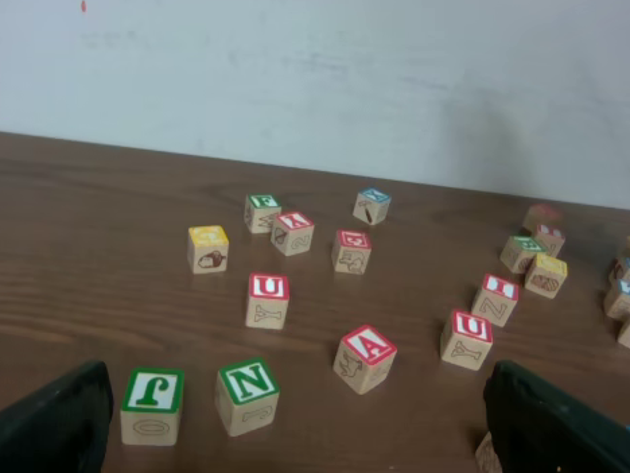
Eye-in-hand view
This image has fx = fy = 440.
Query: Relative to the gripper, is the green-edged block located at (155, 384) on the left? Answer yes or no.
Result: yes
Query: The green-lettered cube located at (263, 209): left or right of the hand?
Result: left
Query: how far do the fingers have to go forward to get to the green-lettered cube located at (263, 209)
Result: 33.8 centimetres
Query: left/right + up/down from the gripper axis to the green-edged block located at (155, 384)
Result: 7.9 centimetres left, 11.5 centimetres down
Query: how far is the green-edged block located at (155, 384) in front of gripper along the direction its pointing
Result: 11.3 centimetres
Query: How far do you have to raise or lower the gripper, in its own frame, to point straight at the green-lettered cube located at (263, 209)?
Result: 10.4 centimetres down
